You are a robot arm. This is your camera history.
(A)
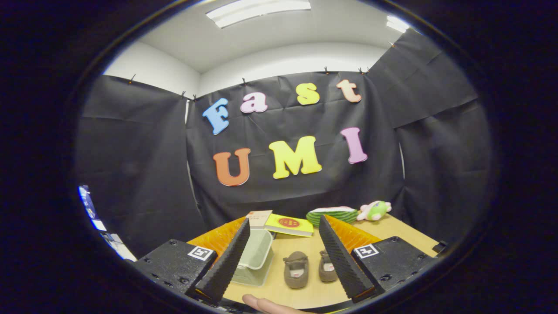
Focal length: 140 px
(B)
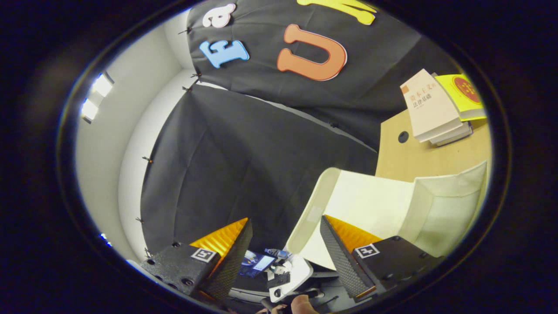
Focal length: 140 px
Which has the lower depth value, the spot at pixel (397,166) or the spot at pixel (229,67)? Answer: spot at pixel (397,166)
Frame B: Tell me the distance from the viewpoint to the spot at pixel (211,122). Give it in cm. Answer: 89.7
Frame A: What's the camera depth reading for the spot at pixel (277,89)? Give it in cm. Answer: 116.8
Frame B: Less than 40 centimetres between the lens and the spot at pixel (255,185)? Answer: no
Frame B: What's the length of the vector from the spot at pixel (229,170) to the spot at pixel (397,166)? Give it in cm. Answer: 86.9
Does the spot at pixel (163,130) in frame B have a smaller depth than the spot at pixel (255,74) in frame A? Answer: yes
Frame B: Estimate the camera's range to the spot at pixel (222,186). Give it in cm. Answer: 79.6
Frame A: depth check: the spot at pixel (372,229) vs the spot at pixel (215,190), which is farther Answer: spot at pixel (215,190)
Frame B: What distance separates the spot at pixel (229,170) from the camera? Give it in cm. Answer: 83.4
